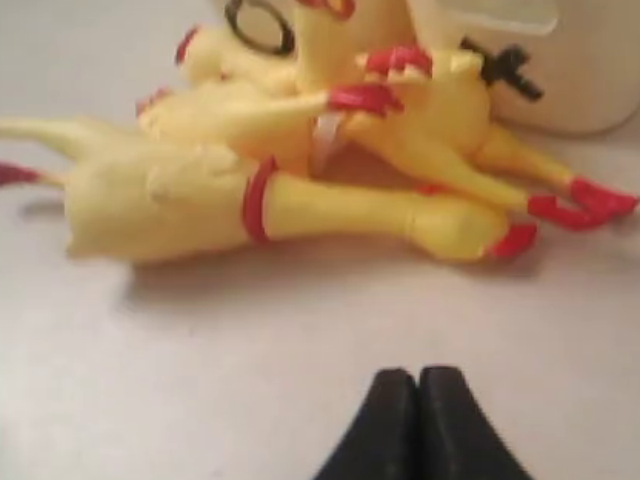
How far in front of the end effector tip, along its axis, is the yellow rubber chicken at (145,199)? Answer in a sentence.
Depth-wise, along the approach, the yellow rubber chicken at (145,199) lies in front of the fingers by 30.0 centimeters.

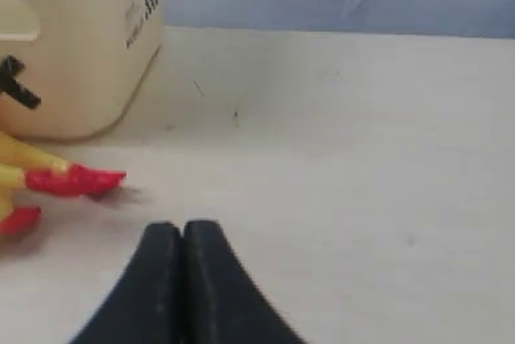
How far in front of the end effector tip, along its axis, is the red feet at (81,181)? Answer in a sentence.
Depth-wise, along the approach, the red feet at (81,181) lies in front of the fingers by 29.1 centimeters.

